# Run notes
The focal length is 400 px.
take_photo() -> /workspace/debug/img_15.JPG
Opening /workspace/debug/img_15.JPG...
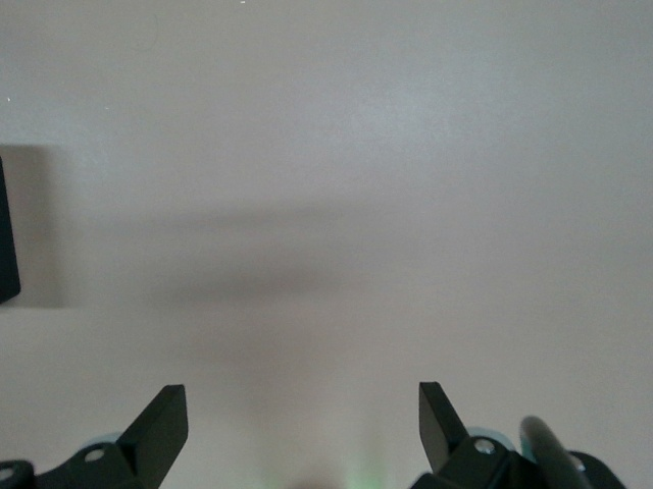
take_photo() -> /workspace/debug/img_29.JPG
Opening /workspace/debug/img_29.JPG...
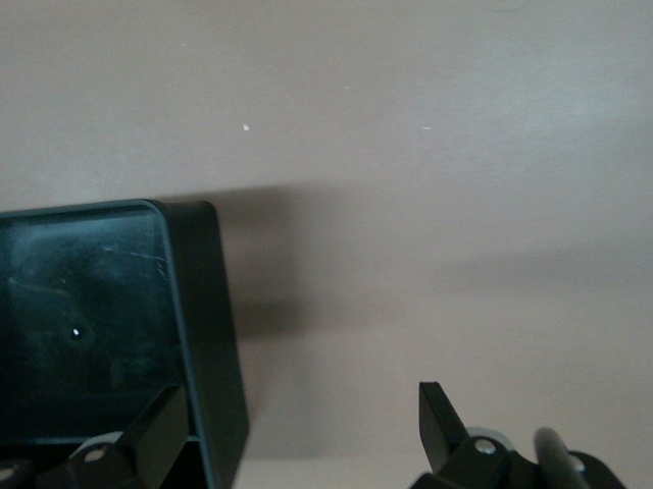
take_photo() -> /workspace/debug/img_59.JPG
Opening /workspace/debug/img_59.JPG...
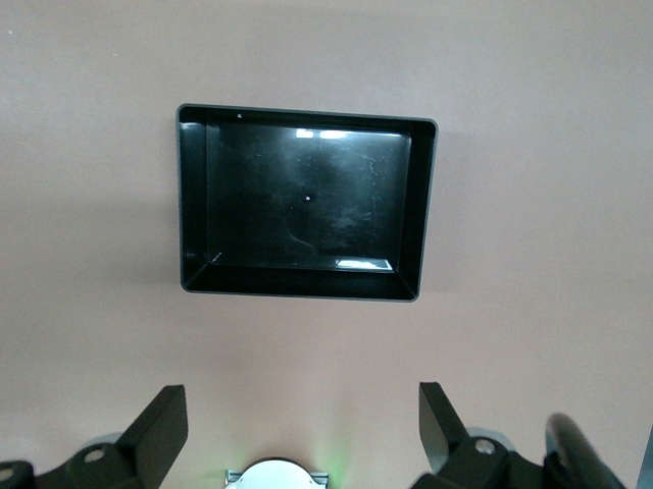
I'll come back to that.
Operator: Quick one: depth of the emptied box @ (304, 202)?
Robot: Around 23.8in.
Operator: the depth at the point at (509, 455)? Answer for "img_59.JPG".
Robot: Around 4.0in.
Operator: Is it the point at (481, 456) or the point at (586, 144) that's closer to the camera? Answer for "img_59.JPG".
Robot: The point at (481, 456).
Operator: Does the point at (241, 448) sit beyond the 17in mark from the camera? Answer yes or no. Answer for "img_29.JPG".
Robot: No.
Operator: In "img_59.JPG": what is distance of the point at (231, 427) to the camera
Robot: Around 27.4in.
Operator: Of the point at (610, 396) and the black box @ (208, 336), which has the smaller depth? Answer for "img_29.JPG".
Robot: The black box @ (208, 336).
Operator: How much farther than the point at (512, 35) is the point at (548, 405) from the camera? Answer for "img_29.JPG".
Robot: Around 2.0in.
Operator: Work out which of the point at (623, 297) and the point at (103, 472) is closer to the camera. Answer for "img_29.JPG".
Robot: The point at (103, 472).
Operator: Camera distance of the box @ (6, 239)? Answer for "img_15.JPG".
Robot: Around 22.8in.
